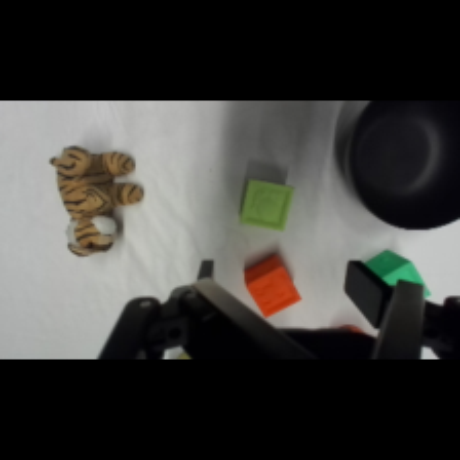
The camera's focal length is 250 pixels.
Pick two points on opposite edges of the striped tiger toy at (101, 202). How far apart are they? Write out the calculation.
Actual span ≈ 11.7 cm
Edges: (93, 155), (110, 246)
Span in the image = √((110 − 93)² + (246 − 155)²) = 93 px
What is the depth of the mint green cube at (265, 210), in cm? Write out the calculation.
Actual span ≈ 5.5 cm
Edges: (262, 227), (271, 183)
Span in the image = √((271 − 262)² + (227 − 183)²) = 45 px
Depth = focal length × actual span / span in the image = 250 × 5.5 / 45 = 30.6 cm
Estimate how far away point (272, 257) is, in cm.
36.0
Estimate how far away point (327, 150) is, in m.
0.338
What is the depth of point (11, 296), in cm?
38.1
